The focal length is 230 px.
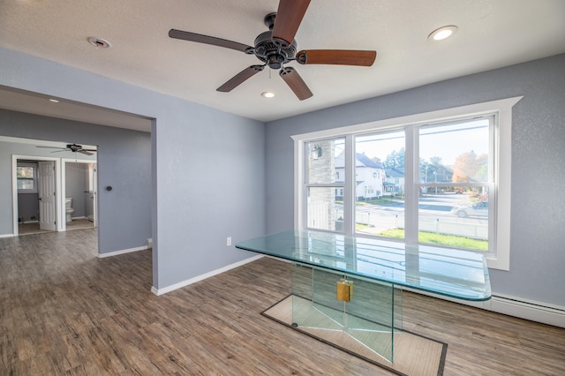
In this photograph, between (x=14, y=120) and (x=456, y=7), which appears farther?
(x=14, y=120)

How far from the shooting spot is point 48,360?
6.00ft

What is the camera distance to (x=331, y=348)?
77.3 inches

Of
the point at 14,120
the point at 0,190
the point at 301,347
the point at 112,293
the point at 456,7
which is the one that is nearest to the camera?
the point at 456,7

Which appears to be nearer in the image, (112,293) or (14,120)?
(112,293)

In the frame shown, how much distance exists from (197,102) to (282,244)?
2.44 metres

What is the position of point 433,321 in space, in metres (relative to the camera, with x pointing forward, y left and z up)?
(2.31, -1.49, -1.32)

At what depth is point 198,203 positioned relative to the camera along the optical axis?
11.2ft

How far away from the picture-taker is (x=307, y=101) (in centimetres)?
332

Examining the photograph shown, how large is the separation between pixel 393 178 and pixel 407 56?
156 cm

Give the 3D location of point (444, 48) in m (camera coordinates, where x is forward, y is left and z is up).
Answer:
(2.03, -1.40, 1.21)

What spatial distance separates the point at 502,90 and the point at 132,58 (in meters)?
3.65

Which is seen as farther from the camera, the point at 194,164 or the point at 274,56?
the point at 194,164

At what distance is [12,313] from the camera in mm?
2469

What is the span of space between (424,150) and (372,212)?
3.47 feet

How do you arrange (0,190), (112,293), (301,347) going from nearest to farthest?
(301,347), (112,293), (0,190)

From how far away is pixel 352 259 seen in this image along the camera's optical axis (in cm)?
180

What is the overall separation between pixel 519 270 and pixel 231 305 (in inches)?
119

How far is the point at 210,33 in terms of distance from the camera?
1.80 m

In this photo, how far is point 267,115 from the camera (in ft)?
13.2

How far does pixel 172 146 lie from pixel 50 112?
2441 mm

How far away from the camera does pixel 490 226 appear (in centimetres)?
259

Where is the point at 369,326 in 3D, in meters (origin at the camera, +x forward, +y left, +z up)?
(2.05, -0.76, -1.21)
